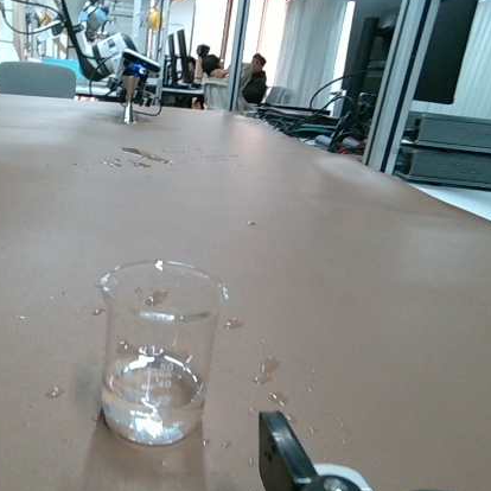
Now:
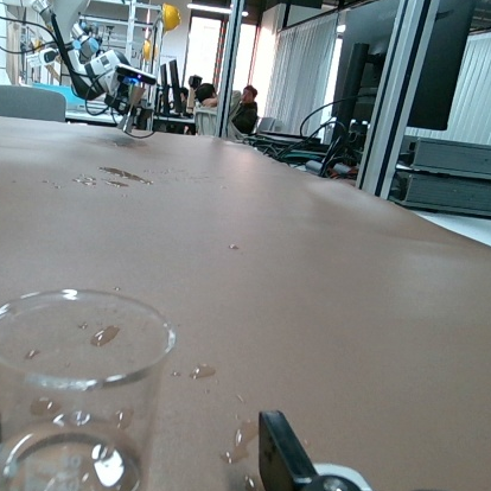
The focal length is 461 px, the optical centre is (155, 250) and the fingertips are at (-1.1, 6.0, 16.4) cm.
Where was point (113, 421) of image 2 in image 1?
[180, 354]
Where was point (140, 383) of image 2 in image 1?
[203, 322]
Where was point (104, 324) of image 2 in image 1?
[154, 289]
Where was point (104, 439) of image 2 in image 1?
[176, 362]
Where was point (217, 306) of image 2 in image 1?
[241, 274]
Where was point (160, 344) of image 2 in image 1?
[216, 297]
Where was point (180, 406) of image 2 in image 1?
[220, 347]
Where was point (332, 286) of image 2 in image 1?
[339, 257]
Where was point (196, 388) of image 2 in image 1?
[229, 335]
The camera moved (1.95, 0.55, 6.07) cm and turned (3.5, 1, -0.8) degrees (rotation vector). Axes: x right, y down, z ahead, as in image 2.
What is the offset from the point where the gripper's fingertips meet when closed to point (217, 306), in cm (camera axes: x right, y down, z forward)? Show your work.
Same point in image 1: (241, 274)
Lens distortion: small, but the shift is too small to rely on once the turn is undone
Depth by eye ≈ 29.3 cm
Right of the camera = (x - centre x) * depth / focal length = (217 - 155) * 29.3 / 461 = 3.9 cm
Down from the camera = (y - centre y) * depth / focal length = (306 - 250) * 29.3 / 461 = 3.6 cm
From the fingertips = (right, down, depth) - fingertips = (3.9, 3.6, 29.3) - (-1.1, 6.0, 16.4) = (5.0, -2.4, 12.9) cm
Between the fingers? no
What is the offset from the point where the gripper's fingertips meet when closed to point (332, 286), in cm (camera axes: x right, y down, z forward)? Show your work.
Same point in image 1: (339, 257)
Lens distortion: small
Corrected for the turn = (339, 257) rotated by (-3.5, -1, 0.8) degrees = (330, 288)
Disparity in x = 330 - 332 = -2 px, too small to triangulate
Depth by eye ≈ 35.2 cm
Right of the camera = (x - centre x) * depth / focal length = (332 - 155) * 35.2 / 461 = 13.5 cm
Down from the camera = (y - centre y) * depth / focal length = (286 - 250) * 35.2 / 461 = 2.7 cm
From the fingertips = (right, down, depth) - fingertips = (13.5, 2.7, 35.2) - (-1.1, 6.0, 16.4) = (14.6, -3.3, 18.8) cm
Between the fingers? no
